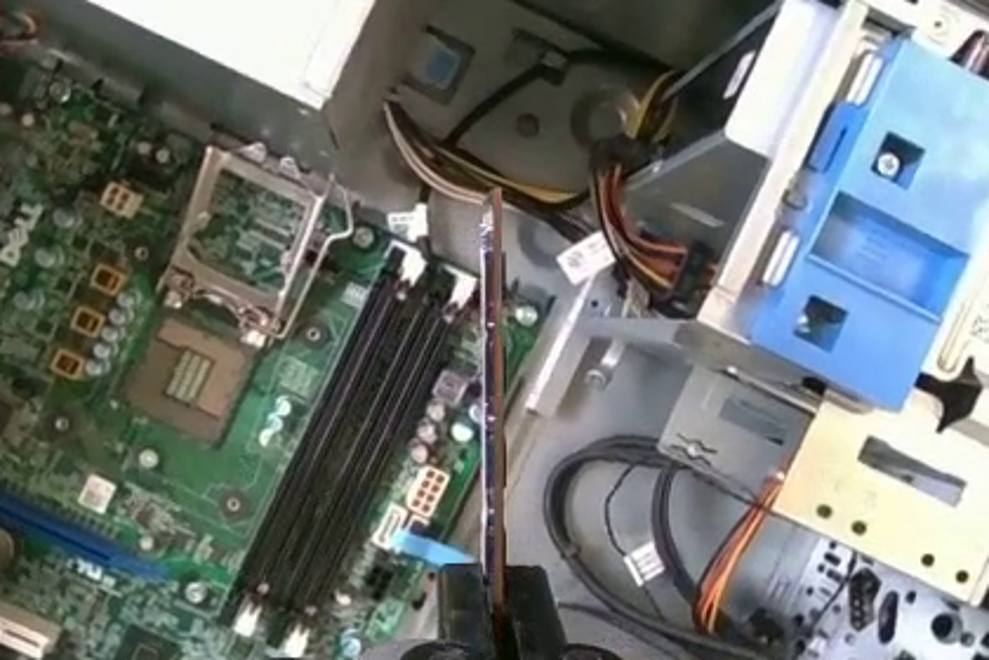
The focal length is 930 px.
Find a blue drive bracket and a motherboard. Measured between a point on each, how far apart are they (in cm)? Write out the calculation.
Blue drive bracket: pixel (900, 185), depth: about 22.5 cm
Motherboard: pixel (161, 449), depth: about 36.9 cm
Offset in the image plane: about 23.5 cm
Depth offset = 36.9 - 22.5 = 14.4 cm
Total distance = sqrt(offset in the image plane^2 + depth offset^2) = sqrt(23.5^2 + 14.4^2) = 27.6 cm
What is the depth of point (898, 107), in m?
0.221
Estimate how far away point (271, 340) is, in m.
0.366
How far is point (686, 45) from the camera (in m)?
0.322
